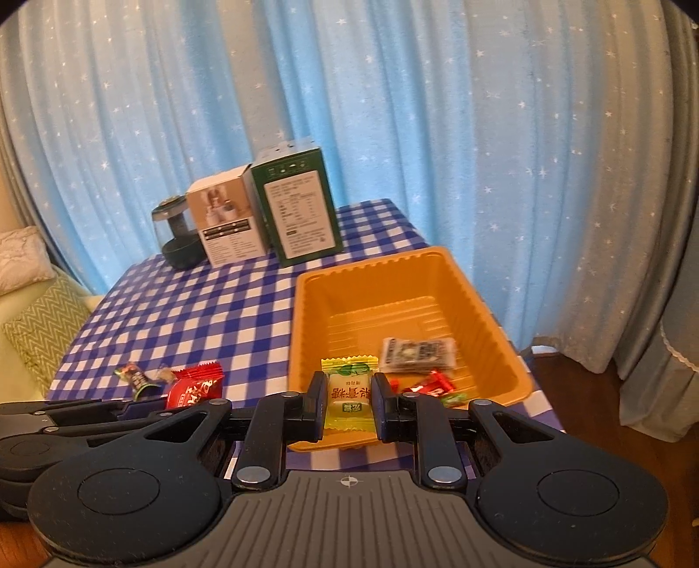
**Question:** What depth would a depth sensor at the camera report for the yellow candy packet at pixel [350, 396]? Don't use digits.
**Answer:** thirteen centimetres

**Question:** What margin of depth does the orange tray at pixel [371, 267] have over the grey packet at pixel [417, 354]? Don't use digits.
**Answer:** ten centimetres

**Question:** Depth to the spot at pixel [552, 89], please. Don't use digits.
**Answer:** fifty-nine centimetres

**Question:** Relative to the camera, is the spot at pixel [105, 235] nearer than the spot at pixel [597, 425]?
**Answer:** nope

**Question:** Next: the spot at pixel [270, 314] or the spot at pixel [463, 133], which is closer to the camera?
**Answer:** the spot at pixel [270, 314]

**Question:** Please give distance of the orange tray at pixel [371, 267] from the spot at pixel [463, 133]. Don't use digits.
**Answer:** fifty-three centimetres

